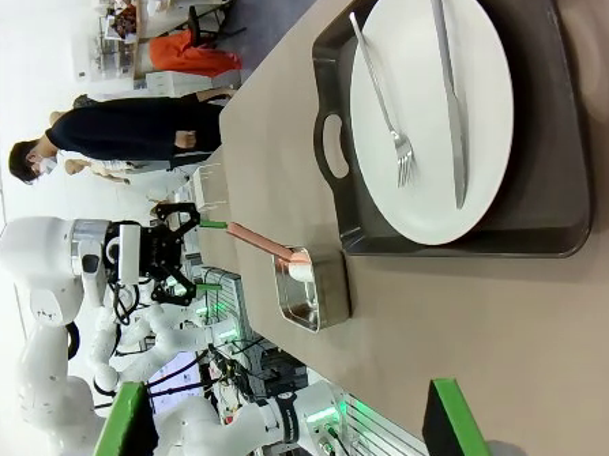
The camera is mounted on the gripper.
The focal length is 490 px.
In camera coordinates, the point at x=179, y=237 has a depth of 69.3 centimeters.
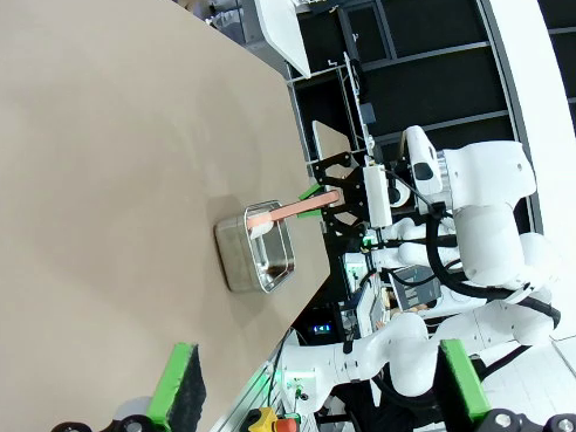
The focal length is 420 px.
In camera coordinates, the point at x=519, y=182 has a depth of 52.3 centimeters.
